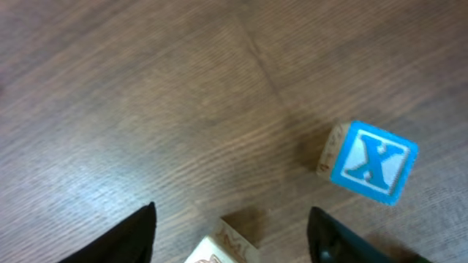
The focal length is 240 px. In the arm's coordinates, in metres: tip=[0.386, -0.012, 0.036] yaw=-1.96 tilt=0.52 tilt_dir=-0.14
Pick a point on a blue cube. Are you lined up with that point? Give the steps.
Blue cube: at (368, 158)
Spot straight below the gripper: (242, 195)
Offset right in the image: about 0.059 m
Offset up in the image: about 0.024 m
Image right, in the arm's axes = (cos(yaw), sin(yaw)) = (cos(-1.96), sin(-1.96)) = (-0.379, -0.925)
Image up, in the arm's axes = (-sin(yaw), cos(yaw)) = (0.925, -0.379)
Move = offset right * image right + offset up * image up = 0.059 * (-0.379, -0.925) + 0.024 * (0.925, -0.379) = (0.000, -0.064) m
Target = tip + move = (0.386, -0.012) + (0.000, -0.064) = (0.386, -0.076) m
Length of the move = sqrt(0.000^2 + (-0.064)^2) = 0.064 m
Lined up (within 0.02 m)? 0.064 >= 0.02, so no
